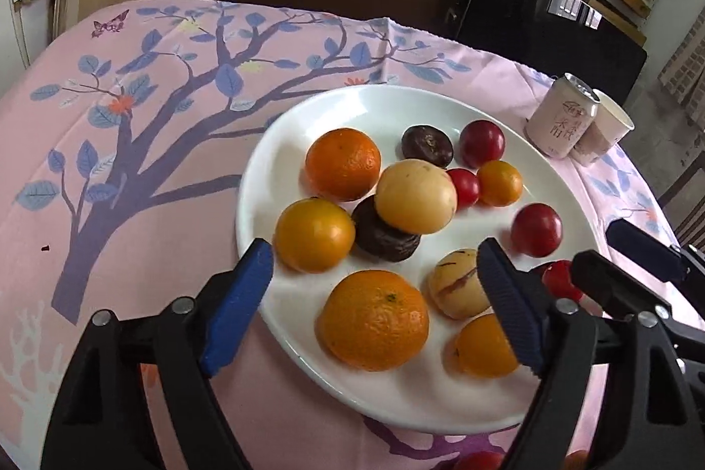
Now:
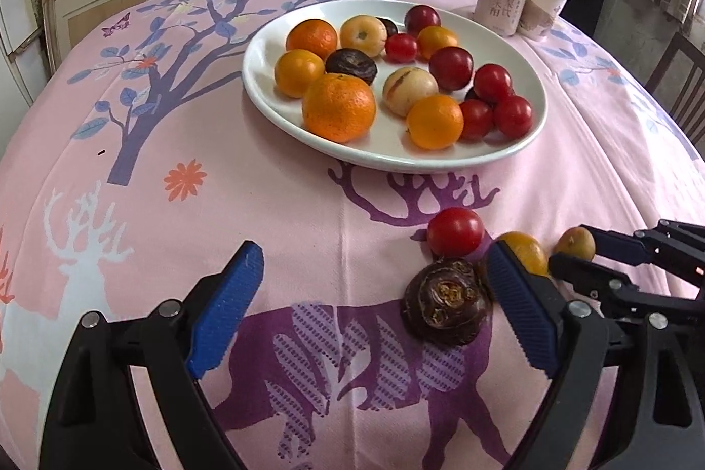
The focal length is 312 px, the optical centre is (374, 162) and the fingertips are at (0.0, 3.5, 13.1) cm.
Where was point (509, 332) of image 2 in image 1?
out of view
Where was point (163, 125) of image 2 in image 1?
[124, 237]
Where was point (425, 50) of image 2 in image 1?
[486, 194]
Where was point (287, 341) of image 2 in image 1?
out of view
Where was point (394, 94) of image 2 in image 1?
[449, 296]
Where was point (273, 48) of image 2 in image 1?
[286, 154]
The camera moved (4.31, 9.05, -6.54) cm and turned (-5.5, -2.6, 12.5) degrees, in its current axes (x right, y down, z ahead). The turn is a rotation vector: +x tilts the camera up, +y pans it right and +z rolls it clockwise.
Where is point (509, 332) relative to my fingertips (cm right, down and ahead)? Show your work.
Same point in image 1: out of view, so can't triangulate
Estimated depth ≈ 13.7 cm
Right of the camera ≈ 7.2 cm
Down from the camera ≈ 9.1 cm
Offset = (right, down, depth) − fingertips = (7.2, 9.1, 13.7) − (0.0, 3.5, 13.1) = (7.2, 5.6, 0.6) cm
Between the fingers? no
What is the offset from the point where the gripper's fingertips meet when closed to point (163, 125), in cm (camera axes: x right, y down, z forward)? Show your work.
Same point in image 1: (124, 237)
Lens distortion: too large to triangulate
Estimated depth ≈ 20.8 cm
Right of the camera ≈ -16.9 cm
Down from the camera ≈ -3.0 cm
Offset = (right, down, depth) − fingertips = (-16.9, -3.0, 20.8) − (0.0, 3.5, 13.1) = (-16.9, -6.5, 7.7) cm
Between the fingers? no
